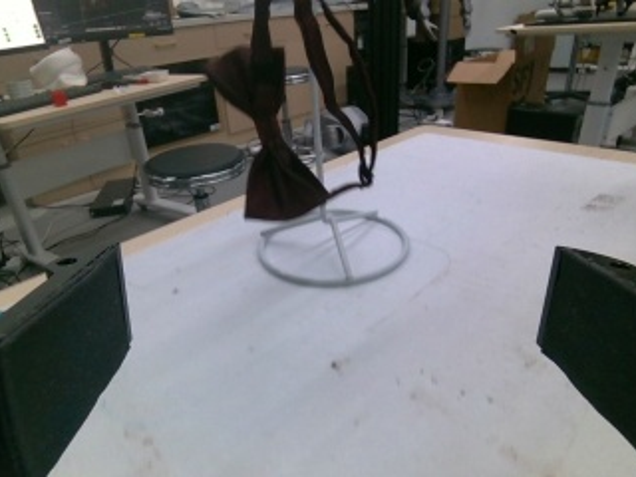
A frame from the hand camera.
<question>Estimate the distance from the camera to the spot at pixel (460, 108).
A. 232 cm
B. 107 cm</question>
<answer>A.</answer>
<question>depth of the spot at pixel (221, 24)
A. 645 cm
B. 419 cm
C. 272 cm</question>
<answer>C.</answer>
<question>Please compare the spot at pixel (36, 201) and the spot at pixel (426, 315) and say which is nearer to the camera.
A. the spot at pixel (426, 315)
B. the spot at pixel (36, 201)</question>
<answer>A.</answer>
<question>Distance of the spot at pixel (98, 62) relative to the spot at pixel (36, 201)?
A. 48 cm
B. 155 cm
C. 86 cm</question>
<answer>C.</answer>
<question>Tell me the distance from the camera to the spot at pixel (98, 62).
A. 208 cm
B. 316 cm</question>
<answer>A.</answer>
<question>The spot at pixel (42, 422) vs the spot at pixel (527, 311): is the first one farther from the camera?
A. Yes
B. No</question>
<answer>B.</answer>
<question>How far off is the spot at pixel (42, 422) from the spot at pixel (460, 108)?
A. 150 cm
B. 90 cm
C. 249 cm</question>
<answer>C.</answer>
